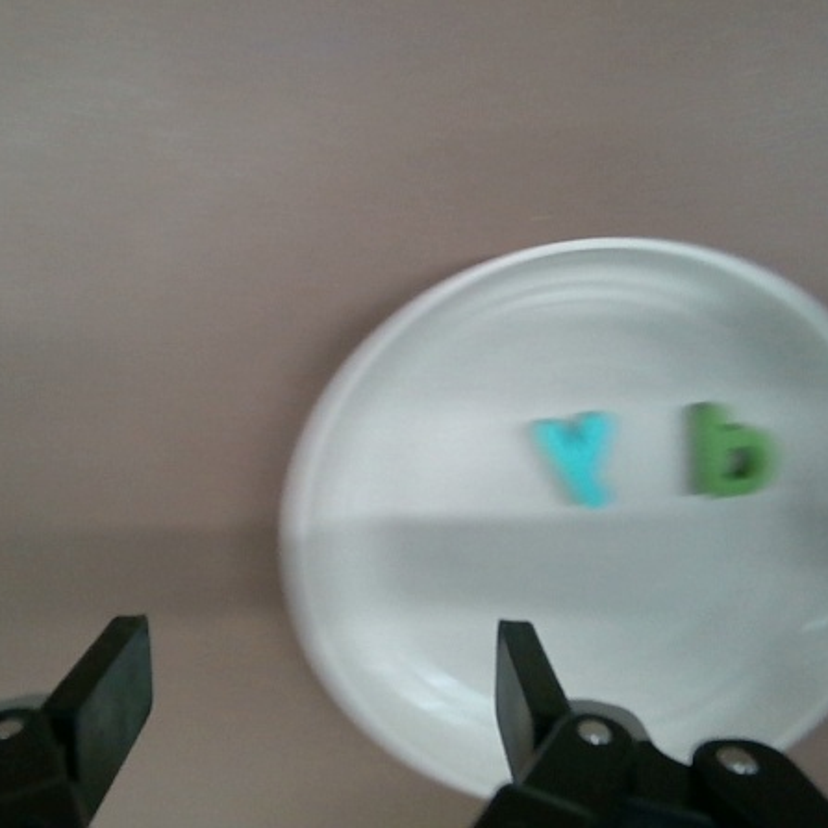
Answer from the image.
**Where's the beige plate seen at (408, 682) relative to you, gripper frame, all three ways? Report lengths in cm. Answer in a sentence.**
Go 2.4 cm to the right, 5.8 cm down and 8.8 cm forward.

